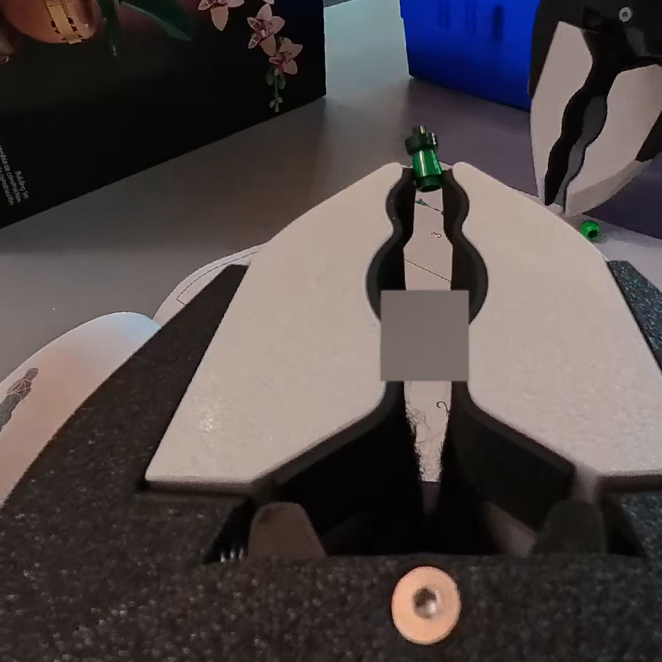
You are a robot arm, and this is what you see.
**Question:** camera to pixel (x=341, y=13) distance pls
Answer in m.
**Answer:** 0.601 m.

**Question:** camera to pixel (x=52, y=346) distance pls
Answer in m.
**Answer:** 0.221 m.

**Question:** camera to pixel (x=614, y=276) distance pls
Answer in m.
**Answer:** 0.085 m.

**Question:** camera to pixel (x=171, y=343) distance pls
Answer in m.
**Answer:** 0.088 m.

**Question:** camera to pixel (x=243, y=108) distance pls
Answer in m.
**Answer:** 0.370 m.

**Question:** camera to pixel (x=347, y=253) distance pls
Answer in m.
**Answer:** 0.097 m.

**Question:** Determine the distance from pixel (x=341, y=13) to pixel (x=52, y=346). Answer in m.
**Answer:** 0.541 m.

